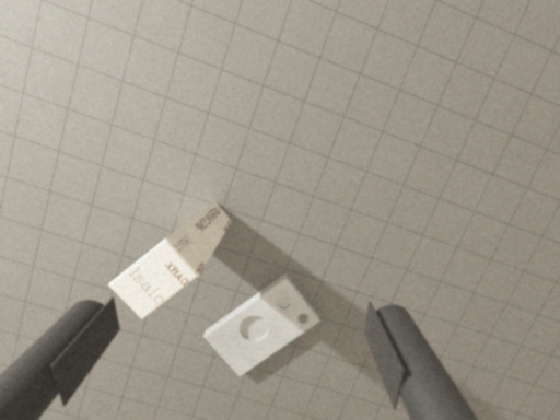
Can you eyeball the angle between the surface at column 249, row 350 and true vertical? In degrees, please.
90 degrees
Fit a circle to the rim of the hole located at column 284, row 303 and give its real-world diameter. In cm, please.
1 centimetre
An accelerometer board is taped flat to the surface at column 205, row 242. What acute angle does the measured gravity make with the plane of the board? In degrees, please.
0 degrees
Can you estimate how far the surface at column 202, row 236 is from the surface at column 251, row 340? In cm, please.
14 centimetres
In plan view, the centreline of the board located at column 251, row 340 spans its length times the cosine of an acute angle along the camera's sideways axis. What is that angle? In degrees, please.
37 degrees
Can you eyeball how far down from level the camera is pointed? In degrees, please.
79 degrees
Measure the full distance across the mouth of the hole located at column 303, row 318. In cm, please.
1 centimetre
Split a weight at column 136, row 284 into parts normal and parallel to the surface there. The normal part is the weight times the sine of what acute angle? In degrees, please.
90 degrees
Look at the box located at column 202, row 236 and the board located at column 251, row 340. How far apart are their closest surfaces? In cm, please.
7 centimetres
